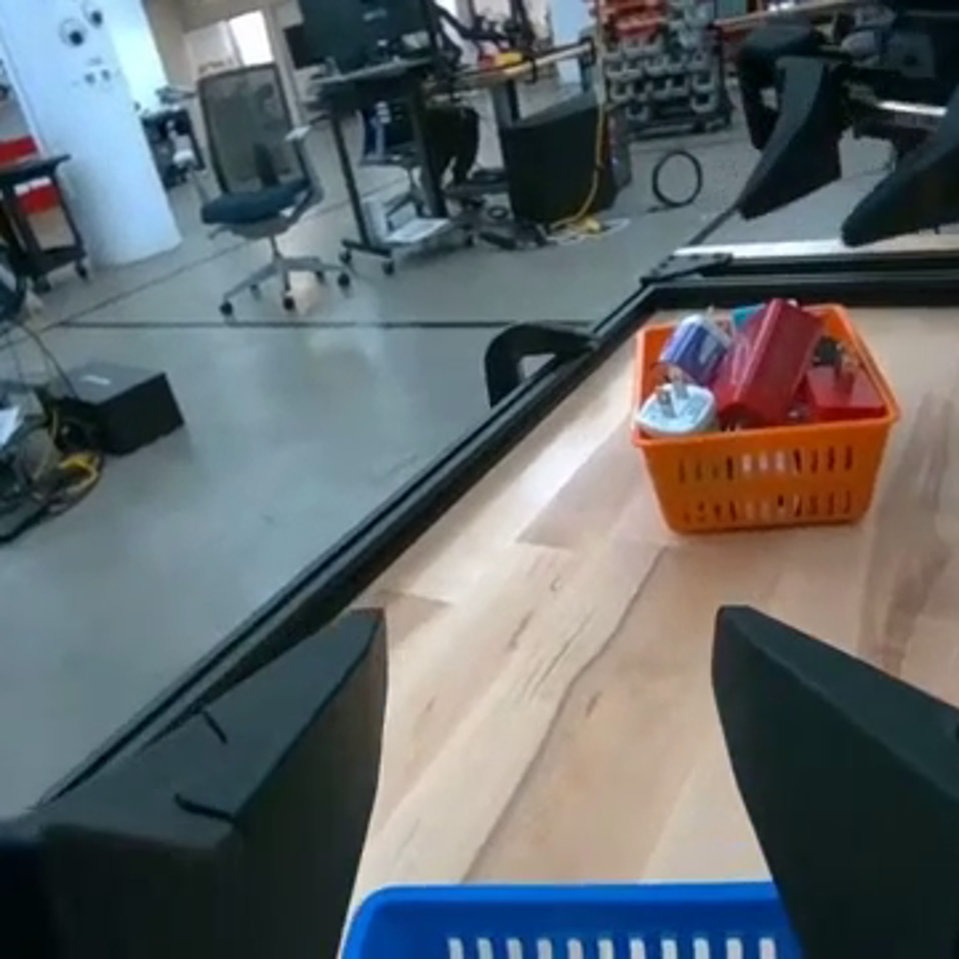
gripper advance needed to reach the blue basket at pixel [720, 920] (cm):
4.7
Wrist-cam up/down from the tool axis toward the blue basket at pixel [720, 920]:
down
gripper tip distance to the orange basket at pixel [784, 475] (cm):
29.9
the blue basket at pixel [720, 920] offset from gripper (L/R) (cm):
4.3 right
